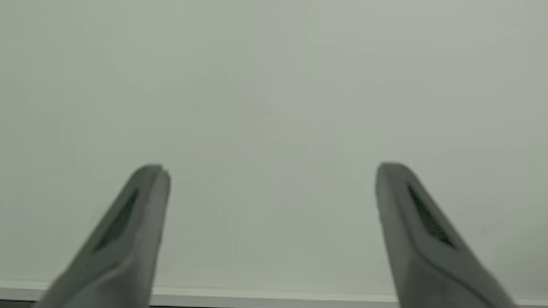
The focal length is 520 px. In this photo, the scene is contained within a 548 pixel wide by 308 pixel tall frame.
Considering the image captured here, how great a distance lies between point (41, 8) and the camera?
1.826 ft

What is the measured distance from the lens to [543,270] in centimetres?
81.8

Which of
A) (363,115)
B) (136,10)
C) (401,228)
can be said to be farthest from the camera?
(363,115)

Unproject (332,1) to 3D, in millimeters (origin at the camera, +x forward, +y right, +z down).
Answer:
(591, 67, -176)

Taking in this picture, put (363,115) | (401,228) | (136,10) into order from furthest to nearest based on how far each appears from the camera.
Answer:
(363,115), (136,10), (401,228)

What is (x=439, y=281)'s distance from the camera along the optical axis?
0.080m

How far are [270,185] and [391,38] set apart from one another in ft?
0.796

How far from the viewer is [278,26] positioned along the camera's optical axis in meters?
0.597

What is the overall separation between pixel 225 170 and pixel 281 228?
12.2cm

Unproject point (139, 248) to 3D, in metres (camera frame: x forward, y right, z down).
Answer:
(0.089, -0.023, 0.016)

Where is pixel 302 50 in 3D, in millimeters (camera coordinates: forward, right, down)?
(612, 34, -124)

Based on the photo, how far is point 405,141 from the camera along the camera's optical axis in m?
0.686

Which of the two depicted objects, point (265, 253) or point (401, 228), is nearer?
point (401, 228)

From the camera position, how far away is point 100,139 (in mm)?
633

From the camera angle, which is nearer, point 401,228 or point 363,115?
point 401,228

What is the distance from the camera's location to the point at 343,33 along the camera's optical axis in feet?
1.997

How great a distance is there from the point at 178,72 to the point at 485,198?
0.464 meters

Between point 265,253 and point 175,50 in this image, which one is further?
point 265,253

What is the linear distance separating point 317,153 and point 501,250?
0.341m

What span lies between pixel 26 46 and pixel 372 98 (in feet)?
1.362

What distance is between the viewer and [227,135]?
25.63 inches

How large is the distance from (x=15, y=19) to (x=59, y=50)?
0.056m

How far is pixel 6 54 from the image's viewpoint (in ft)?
1.883
